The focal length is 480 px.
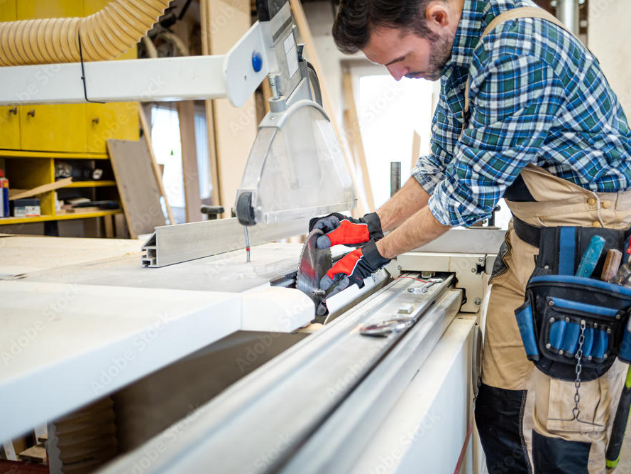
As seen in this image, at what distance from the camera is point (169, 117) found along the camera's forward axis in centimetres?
505

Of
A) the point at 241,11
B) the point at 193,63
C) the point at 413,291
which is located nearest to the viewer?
the point at 193,63

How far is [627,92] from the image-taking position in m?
3.96

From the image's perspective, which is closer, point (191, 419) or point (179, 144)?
point (191, 419)

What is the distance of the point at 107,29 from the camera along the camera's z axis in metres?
1.09

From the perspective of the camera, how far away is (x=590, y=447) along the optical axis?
45.7 inches

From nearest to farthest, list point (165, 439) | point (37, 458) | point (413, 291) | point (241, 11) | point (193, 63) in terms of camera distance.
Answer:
point (165, 439) < point (193, 63) < point (413, 291) < point (37, 458) < point (241, 11)

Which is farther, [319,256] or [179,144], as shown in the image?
[179,144]

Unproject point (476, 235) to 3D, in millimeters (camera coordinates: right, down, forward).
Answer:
(539, -5, 1603)

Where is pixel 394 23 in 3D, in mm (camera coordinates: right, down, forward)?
(185, -500, 1123)

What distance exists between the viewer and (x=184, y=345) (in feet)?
2.97

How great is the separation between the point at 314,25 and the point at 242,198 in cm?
485

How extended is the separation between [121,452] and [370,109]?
4.59 m

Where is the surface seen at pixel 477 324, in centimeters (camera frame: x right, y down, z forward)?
(51, 27, 150)

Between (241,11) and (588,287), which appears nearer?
(588,287)

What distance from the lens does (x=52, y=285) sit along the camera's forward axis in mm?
1157

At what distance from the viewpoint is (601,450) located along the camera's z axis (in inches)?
45.8

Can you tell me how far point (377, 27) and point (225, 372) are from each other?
1.05m

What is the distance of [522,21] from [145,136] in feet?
13.1

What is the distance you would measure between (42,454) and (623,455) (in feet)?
8.78

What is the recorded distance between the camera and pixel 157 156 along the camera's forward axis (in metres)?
4.97

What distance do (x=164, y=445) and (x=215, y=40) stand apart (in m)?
3.96

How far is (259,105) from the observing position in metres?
4.97
